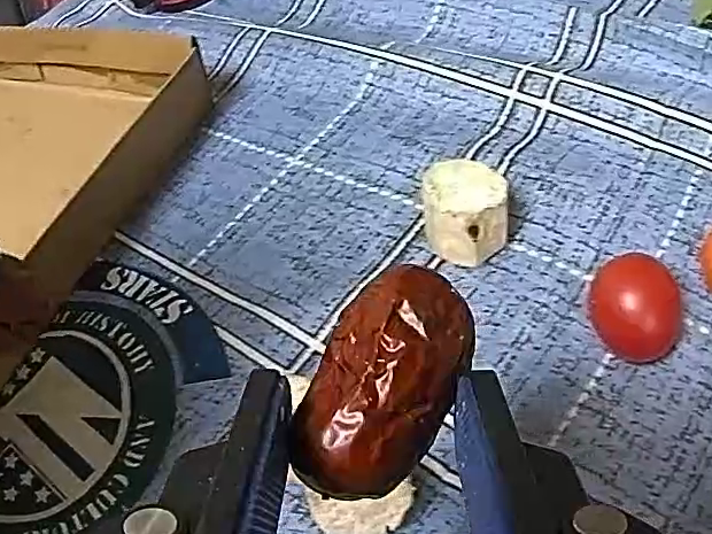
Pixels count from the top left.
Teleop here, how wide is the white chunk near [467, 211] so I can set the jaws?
The physical width of the white chunk near [467, 211] comes out to 3.1 centimetres.
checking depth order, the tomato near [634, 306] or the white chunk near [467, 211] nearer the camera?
For the tomato near [634, 306] versus the white chunk near [467, 211], closer to the camera is the tomato.
